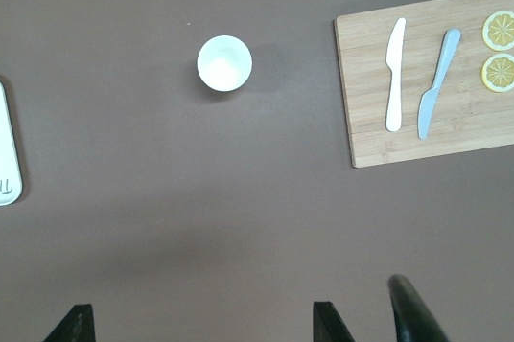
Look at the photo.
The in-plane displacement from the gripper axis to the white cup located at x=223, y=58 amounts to 9 mm to the right and 183 mm up.
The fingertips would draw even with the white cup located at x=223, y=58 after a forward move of 408 mm.
